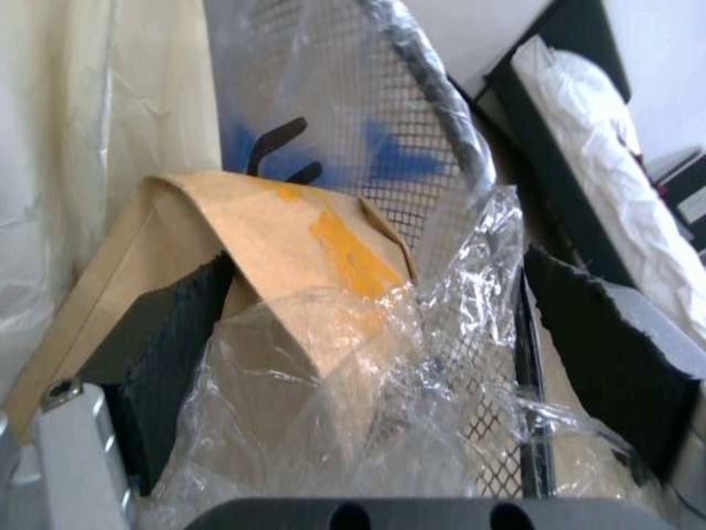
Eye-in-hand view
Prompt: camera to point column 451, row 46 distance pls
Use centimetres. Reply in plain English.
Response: Measured from the camera, point column 451, row 46 is 203.0 cm away.

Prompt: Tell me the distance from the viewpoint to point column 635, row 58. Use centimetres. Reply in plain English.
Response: The depth of point column 635, row 58 is 268.7 cm.

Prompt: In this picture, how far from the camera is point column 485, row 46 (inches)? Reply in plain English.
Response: In camera coordinates, point column 485, row 46 has a depth of 83.4 in.

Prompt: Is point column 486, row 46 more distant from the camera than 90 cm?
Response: yes

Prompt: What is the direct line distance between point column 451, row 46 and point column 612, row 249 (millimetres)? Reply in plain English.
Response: The straight-line distance between point column 451, row 46 and point column 612, row 249 is 1170 mm.

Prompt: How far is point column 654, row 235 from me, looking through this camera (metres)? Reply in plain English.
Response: From the lens, point column 654, row 235 is about 1.647 m away.

